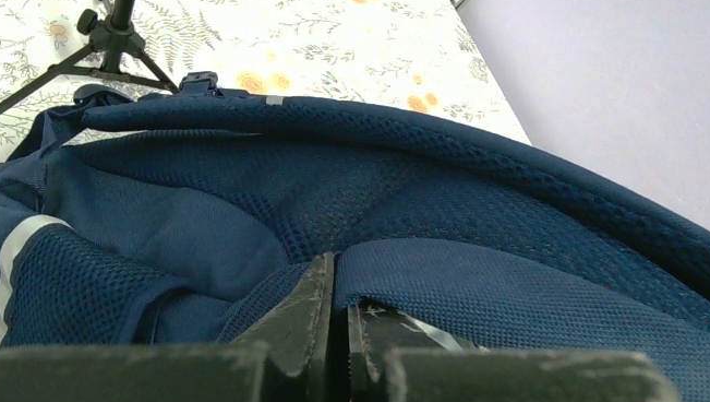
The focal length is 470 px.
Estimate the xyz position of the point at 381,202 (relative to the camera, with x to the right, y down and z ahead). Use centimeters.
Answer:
(0.9, 0.1, 16.8)

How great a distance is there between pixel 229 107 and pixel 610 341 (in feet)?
0.506

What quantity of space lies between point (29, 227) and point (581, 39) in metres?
0.819

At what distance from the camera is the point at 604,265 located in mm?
128

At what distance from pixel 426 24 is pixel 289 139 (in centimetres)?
69.9

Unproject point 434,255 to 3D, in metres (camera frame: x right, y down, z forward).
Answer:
(0.020, 0.014, 0.121)

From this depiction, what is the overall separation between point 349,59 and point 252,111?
19.75 inches

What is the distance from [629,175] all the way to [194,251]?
2.524 ft

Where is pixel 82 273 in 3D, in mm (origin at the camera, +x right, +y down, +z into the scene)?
(-110, 29, 186)

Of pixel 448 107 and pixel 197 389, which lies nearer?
pixel 197 389

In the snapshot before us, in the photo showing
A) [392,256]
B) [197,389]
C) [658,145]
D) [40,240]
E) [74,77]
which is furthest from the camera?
[658,145]

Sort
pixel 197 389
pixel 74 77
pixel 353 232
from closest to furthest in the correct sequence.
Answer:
pixel 197 389 → pixel 353 232 → pixel 74 77

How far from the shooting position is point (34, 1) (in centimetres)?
43.7

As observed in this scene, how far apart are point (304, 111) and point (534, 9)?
784 millimetres

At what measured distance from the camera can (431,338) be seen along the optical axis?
0.266ft

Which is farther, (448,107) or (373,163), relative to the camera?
(448,107)

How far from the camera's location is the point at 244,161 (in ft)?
0.652

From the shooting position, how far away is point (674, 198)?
2.373 ft

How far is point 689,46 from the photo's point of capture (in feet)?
2.211

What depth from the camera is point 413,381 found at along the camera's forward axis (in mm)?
33

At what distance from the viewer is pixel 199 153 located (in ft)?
0.683

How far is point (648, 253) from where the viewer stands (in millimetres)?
134

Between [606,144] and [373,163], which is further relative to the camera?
[606,144]
